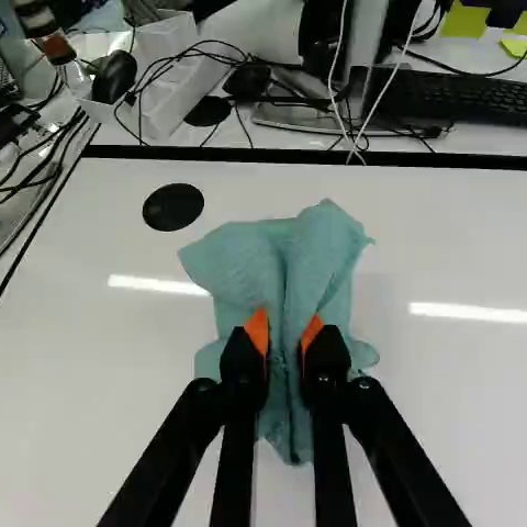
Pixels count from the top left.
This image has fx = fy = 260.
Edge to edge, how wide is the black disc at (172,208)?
89 millimetres.
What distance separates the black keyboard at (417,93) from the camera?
432 millimetres.
